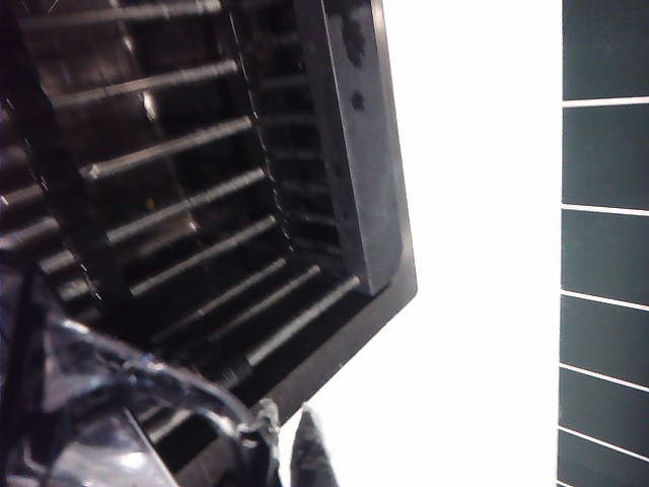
Operator: Estimate the distance that separates the spot at pixel [409, 375] and the spot at pixel [183, 191]. Answer in cm. Digits only.
Robot: 20.0
Operator: Estimate the distance that separates the spot at pixel [273, 139] and the spot at pixel [585, 158]. Answer in cm. Digits only.
Robot: 21.9
Operator: Estimate the distance that separates the spot at pixel [624, 272] and the spot at pixel [608, 331]. Answer in cm. Digits only.
Robot: 5.6
Operator: Compared with the spot at pixel [183, 191], is the spot at pixel [409, 375] closer to the camera? True or false?
Robot: False
